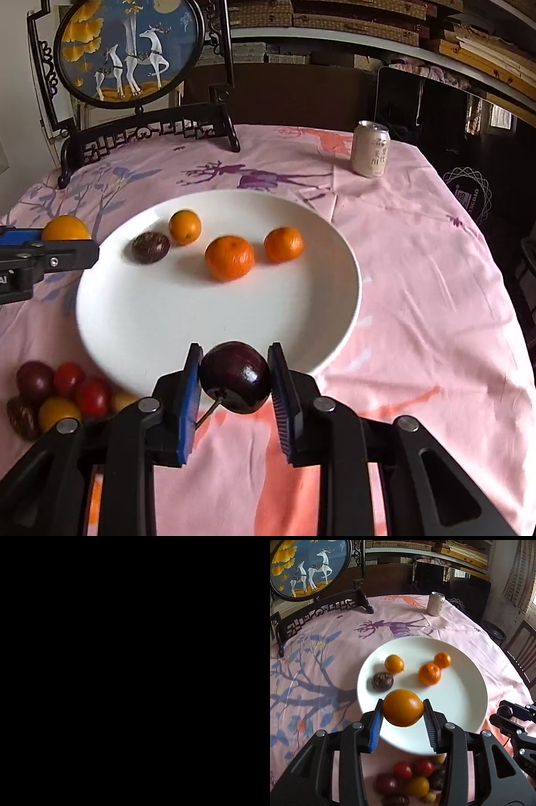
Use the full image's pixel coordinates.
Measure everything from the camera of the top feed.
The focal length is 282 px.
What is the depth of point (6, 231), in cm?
13.8
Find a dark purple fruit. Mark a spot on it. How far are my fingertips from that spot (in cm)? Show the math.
Where the fingertips would meet: pixel (239, 358), depth ≈ 12.9 cm
Dark purple fruit: pixel (149, 246), depth ≈ 27.6 cm
Forward = object depth - fingertip depth = 27.6 - 12.9 = 14.7 cm
Right of the fingertips ≈ -9.1 cm
Down from the fingertips ≈ -7.1 cm
Distance = √(forward² + right² + down²) = √(14.7² + (-9.1)² + (-7.1)²) = 18.7 cm
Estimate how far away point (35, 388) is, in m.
0.169
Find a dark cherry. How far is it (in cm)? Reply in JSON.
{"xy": [235, 376], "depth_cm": 10.0}
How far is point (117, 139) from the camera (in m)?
0.516
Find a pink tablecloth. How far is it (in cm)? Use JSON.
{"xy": [423, 302], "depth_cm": 23.2}
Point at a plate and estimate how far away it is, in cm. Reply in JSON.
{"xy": [159, 320], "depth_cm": 23.8}
